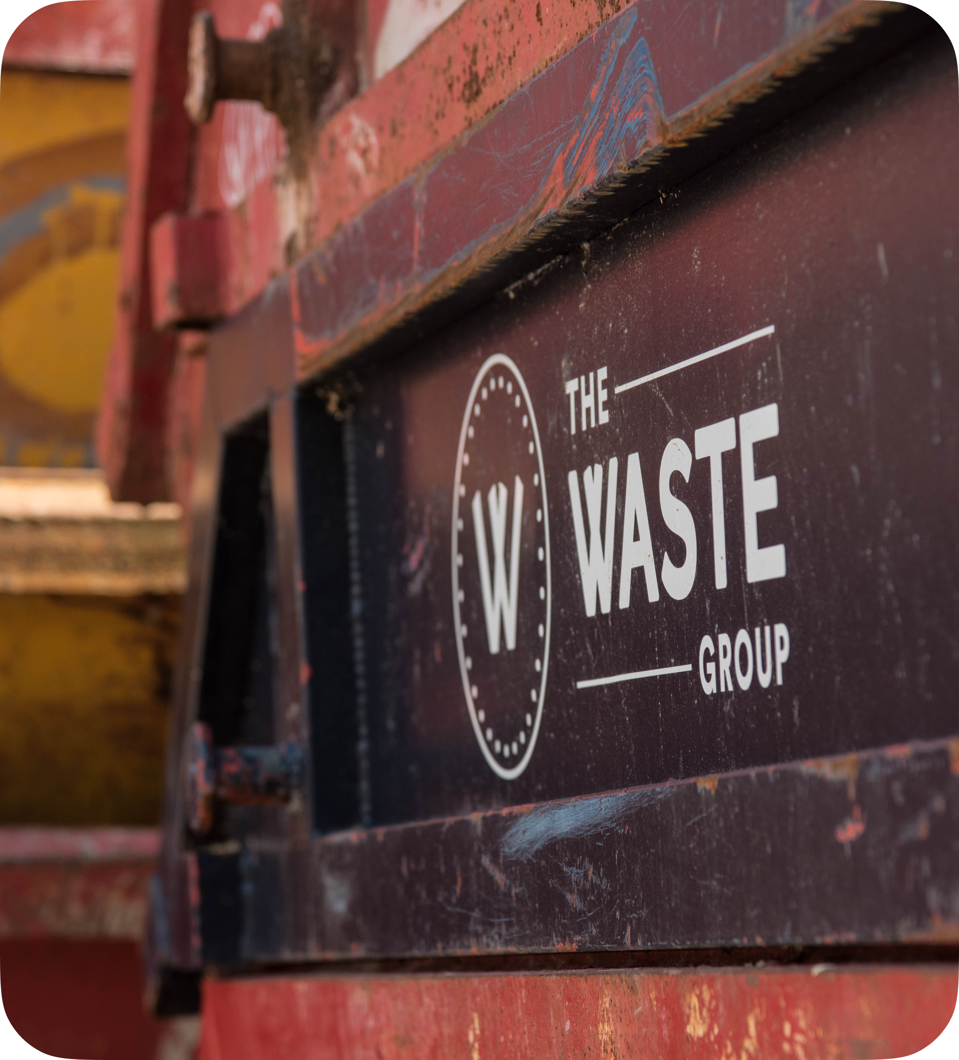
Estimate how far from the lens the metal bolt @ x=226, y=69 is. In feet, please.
around 8.3 feet
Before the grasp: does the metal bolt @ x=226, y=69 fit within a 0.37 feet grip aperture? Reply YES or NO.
YES
